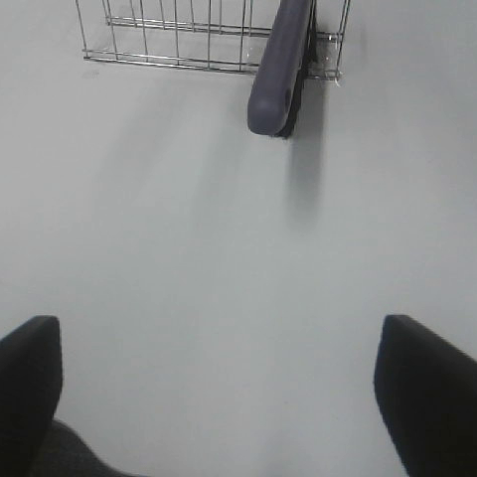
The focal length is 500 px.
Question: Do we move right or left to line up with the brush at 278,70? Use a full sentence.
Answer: Relative to my fingers, the brush at 278,70 is on my right.

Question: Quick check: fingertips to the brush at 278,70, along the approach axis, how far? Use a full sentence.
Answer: The axial distance from the jaws to the brush at 278,70 is 0.232m.

